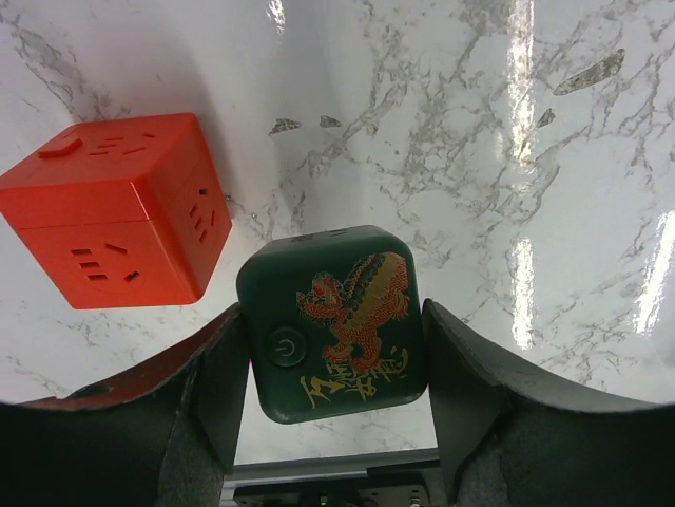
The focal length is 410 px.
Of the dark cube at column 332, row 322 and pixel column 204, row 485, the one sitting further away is the dark cube at column 332, row 322.
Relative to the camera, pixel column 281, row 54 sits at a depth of 16.2 centimeters.
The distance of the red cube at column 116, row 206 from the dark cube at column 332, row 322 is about 8.3 centimeters.
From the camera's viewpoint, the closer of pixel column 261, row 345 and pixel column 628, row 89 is pixel column 261, row 345.
